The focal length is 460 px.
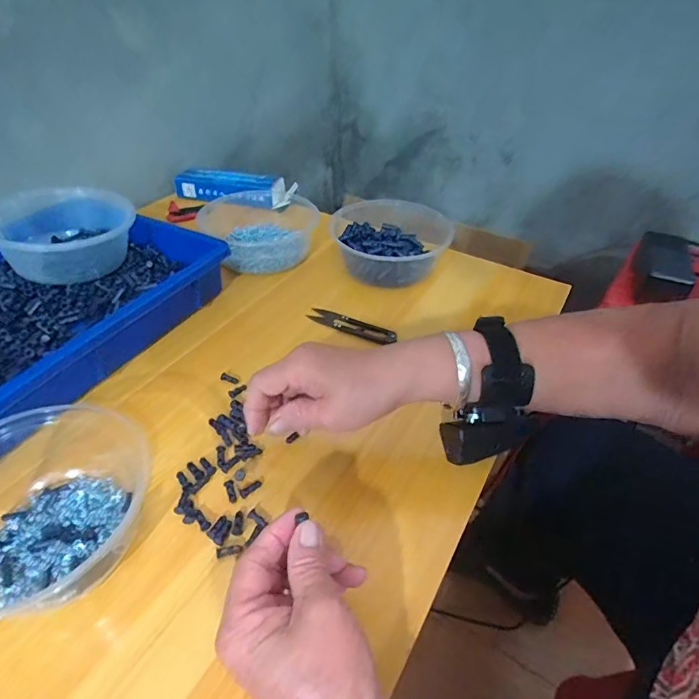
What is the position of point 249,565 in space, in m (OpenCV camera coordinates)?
(-0.053, 0.114, 0.242)

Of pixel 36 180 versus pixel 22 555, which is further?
pixel 36 180

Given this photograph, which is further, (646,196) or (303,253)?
(646,196)

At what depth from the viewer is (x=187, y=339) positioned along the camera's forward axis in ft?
1.555

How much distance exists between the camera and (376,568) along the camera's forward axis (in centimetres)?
29.9

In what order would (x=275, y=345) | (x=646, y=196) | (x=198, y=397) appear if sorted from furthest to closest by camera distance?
(x=646, y=196)
(x=275, y=345)
(x=198, y=397)

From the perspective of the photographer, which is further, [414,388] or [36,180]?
[36,180]

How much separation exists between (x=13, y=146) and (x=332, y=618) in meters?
0.607

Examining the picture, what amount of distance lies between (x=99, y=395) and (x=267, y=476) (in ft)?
0.605

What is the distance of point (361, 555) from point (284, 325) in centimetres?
25.9

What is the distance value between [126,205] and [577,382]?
49.8 cm

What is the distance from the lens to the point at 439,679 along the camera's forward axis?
683 millimetres

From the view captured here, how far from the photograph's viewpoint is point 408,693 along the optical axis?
66.9cm

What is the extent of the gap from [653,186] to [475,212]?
1.142 feet

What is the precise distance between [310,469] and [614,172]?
0.810m

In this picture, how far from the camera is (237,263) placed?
541 mm

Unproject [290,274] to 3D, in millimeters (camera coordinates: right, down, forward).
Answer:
(-71, -90, 551)

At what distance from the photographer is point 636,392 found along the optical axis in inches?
11.77

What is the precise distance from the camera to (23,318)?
45.3cm

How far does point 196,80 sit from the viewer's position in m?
0.842

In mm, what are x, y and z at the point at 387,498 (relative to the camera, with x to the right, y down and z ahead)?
(28, 110, 338)

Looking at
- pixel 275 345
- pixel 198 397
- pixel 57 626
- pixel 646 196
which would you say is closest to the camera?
pixel 57 626

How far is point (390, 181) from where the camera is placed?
1.119 metres
